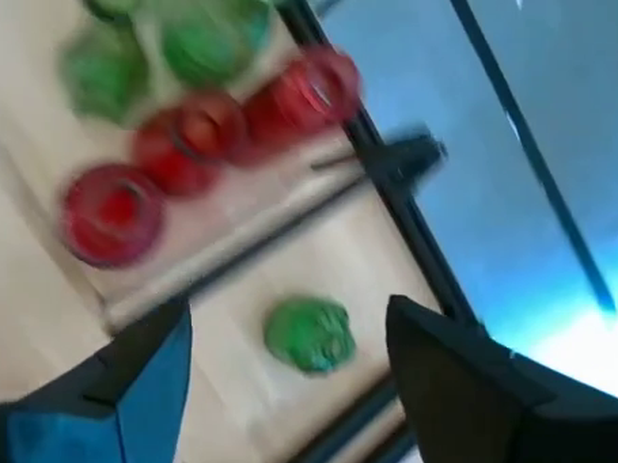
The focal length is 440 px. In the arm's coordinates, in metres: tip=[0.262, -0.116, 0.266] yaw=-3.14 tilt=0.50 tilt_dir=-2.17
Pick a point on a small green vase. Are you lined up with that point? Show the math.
Small green vase: at (307, 334)
Where the gripper would land: (161, 281)
Offset right in the image ≈ 0.116 m
Offset up in the image ≈ -0.043 m
Image right, in the arm's axes = (cos(yaw), sin(yaw)) = (cos(-3.14), sin(-3.14)) = (-1.000, -0.002)
Image up, in the arm's axes = (-sin(yaw), cos(yaw)) = (0.002, -1.000)
Move = offset right · image right + offset up · image up = 0.116 · (-1.000, -0.002) + (-0.043) · (0.002, -1.000) = (-0.116, 0.043) m
New position = tip + move = (0.262, -0.116) + (-0.116, 0.043) = (0.146, -0.073) m
Distance to move = √((-0.116)² + 0.043²) = 0.124 m
Lined up (within 0.02 m)? 0.124 ≥ 0.02, so no
